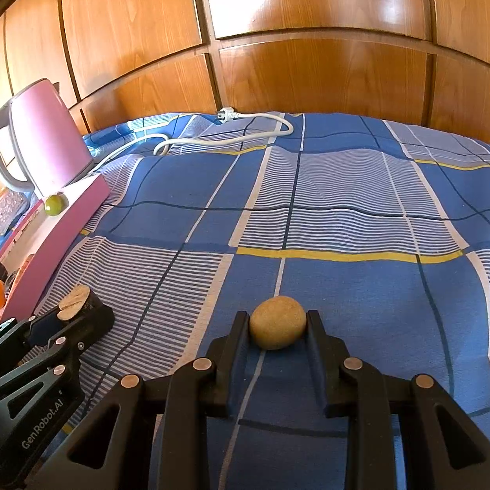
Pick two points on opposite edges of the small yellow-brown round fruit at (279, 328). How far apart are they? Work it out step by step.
Actual size ≈ 2.3 cm
Edge pixels: (265, 300), (288, 345)
Size in pixels = √((288 − 265)² + (345 − 300)²) = 51 px
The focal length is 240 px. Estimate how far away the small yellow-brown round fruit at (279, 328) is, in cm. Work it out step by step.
Distance = focal length × actual size / size in pixels = 240 × 2.3 / 51 = 10.8 cm
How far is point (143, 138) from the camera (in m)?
0.370
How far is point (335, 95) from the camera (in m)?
0.343
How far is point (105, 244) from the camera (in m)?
0.184
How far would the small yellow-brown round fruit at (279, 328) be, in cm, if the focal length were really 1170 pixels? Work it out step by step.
Distance = focal length × actual size / size in pixels = 1170 × 2.3 / 51 = 52.8 cm
